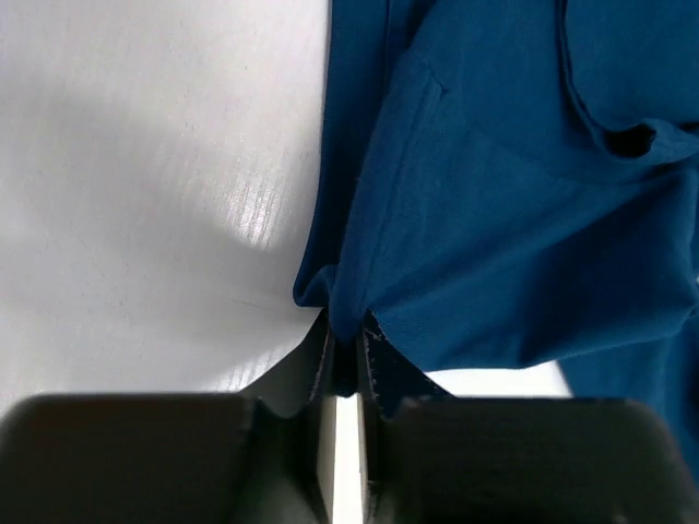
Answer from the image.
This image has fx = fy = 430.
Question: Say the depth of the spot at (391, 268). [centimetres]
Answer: 15.3 cm

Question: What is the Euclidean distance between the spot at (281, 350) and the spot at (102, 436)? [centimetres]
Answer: 10.9 cm

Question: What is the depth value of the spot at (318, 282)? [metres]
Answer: 0.138 m

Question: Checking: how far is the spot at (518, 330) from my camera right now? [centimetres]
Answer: 18.4 cm

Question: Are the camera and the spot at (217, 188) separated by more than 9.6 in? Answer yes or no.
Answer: No

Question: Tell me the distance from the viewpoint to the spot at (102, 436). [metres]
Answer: 0.032 m

